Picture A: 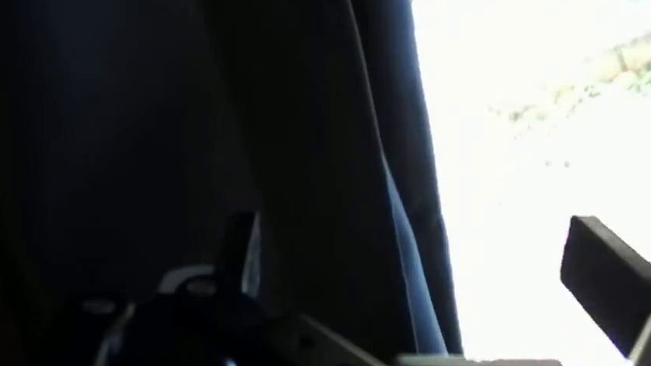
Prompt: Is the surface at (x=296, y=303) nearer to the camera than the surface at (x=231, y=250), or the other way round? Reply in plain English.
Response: The surface at (x=231, y=250), by the look of it.

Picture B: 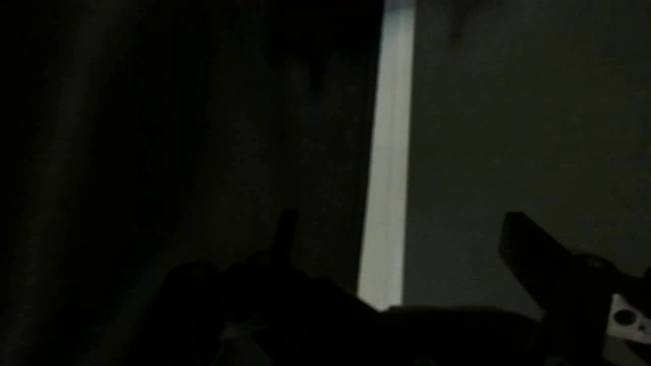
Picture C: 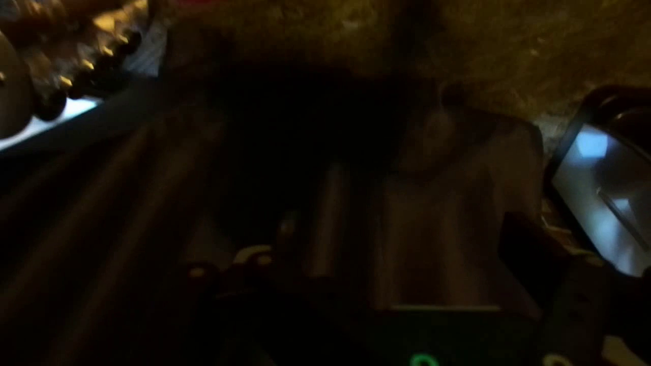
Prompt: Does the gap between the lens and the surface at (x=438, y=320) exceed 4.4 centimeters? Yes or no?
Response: Yes.

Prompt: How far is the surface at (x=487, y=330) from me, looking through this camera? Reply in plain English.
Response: Close to 8.8 centimeters.

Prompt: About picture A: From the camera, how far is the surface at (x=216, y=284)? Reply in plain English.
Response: About 11.7 centimeters.

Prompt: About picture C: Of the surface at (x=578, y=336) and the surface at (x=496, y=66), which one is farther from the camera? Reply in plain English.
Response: The surface at (x=496, y=66), I'd say.

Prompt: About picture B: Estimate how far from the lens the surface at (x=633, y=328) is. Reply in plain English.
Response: 11.3 centimeters from the camera.

